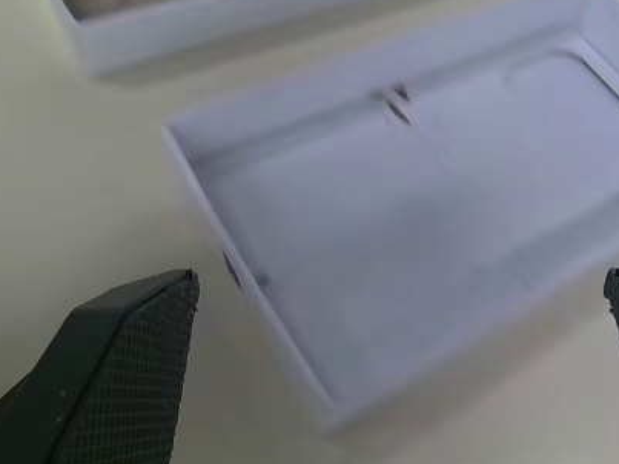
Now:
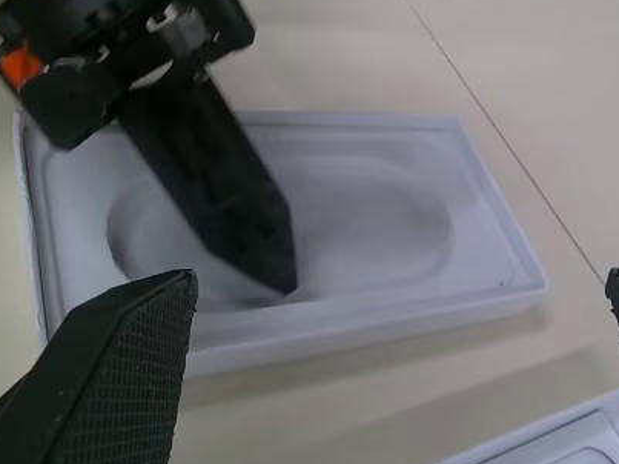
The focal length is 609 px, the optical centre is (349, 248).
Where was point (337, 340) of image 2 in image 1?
out of view
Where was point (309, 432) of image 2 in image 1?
[297, 58]
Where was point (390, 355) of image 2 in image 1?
[362, 4]
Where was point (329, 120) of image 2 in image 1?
out of view
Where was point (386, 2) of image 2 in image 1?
out of view
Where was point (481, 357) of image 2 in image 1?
out of view
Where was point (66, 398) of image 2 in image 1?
on the gripper
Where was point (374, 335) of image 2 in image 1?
out of view
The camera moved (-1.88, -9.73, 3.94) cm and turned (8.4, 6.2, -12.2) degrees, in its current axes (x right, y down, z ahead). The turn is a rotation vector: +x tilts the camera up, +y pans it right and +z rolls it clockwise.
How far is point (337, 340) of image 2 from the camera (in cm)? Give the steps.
In image 1: out of view, so can't triangulate
Depth ≈ 20.6 cm
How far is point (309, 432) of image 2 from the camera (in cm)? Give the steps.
In image 1: (297, 58)
Lens distortion: small
Without the rotation = (297, 58) rotated by (-8.4, -6.2, 12.2) degrees = (264, 137)
Parallax in y = 137 - 432 = -295 px
Pixels from centre = 137 - 248 = -111 px
Depth = (focal length × move down - pixels from centre × move ahead) / parallax = (609 × (-9.73) - (-111) × 3.94) / (-295) = (-5925.57 - (-437.34)) / (-295) = -5488.23 / (-295) = 18.6 cm
